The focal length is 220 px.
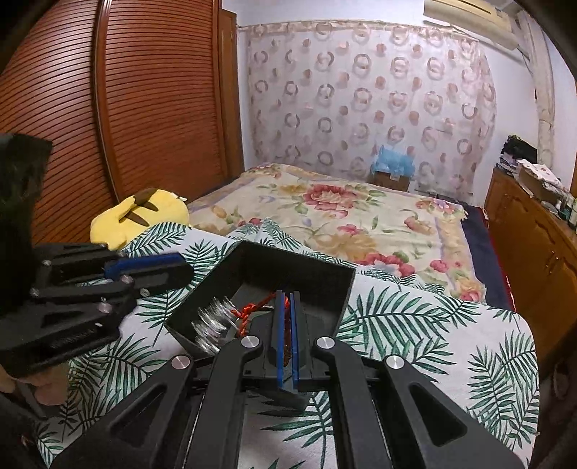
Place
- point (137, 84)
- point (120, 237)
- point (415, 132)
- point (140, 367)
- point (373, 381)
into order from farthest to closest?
1. point (415, 132)
2. point (137, 84)
3. point (120, 237)
4. point (140, 367)
5. point (373, 381)

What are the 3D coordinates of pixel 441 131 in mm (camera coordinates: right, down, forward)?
(1272, -919, 1328)

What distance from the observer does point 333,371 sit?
6.6 cm

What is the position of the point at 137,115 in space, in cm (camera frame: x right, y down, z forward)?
(-61.1, -52.4, 64.0)

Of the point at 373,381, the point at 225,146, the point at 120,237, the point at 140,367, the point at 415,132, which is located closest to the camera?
the point at 373,381

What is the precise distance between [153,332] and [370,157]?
1993 millimetres

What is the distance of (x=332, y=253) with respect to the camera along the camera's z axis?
72.8 centimetres

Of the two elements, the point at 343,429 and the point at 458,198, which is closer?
the point at 343,429

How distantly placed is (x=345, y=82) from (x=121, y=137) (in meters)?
1.702

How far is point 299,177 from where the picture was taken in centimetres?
128.9

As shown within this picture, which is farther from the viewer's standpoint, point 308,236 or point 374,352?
point 308,236

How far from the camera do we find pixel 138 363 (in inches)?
6.69

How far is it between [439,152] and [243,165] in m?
1.931

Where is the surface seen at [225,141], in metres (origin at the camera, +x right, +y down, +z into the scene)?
(-0.380, -0.626, 1.224)

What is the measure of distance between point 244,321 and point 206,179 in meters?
1.148

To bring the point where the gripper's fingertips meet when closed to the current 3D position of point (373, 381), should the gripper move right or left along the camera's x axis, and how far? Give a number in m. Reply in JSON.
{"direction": "right", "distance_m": 0.029}

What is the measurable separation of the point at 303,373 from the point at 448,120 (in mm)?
2048

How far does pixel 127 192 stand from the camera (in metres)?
0.722

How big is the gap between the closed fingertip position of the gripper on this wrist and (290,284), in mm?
107

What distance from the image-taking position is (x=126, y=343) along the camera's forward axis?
0.614ft

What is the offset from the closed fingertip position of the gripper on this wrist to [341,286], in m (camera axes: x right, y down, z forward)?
(0.051, 0.005, 0.078)

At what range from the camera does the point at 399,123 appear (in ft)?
4.899

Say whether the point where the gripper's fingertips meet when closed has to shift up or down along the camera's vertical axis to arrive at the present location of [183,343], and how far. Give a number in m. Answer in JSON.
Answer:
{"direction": "down", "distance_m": 0.048}

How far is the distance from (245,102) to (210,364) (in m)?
2.326

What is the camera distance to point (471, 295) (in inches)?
20.43

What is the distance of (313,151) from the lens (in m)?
1.944

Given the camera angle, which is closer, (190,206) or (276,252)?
(276,252)
